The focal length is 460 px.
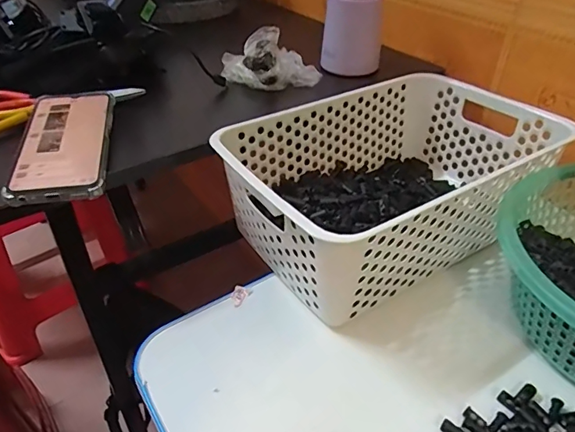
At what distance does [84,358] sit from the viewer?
1.080 meters

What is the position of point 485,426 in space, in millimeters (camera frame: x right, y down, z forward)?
(137, 146, 327)

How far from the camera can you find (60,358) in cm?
108.2

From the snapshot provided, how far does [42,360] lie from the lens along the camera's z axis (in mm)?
1073

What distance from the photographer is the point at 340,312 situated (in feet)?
1.256

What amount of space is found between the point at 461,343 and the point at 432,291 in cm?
5.6

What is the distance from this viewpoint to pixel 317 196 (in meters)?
0.455

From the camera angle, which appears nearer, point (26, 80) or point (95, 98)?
point (95, 98)

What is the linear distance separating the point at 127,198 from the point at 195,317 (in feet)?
0.992

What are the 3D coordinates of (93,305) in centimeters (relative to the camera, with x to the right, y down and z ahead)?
(-27.3, 12.5, 63.9)

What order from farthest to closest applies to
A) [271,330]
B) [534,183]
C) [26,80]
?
[26,80] → [534,183] → [271,330]

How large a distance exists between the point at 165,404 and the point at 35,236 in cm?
116.5

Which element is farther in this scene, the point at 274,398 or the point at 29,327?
the point at 29,327

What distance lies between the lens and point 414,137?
0.611m

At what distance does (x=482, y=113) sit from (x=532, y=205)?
0.194 m

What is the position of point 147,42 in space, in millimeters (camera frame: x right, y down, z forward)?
(-170, -211, 556)

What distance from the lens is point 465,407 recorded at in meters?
0.338

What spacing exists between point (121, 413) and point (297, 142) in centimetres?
60.9

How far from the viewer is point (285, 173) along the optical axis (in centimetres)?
51.4

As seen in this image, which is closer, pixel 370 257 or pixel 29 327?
pixel 370 257

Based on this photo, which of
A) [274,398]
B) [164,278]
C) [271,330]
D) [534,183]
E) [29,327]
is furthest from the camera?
[29,327]

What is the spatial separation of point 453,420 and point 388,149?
0.347 m

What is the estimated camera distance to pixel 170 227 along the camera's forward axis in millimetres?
706
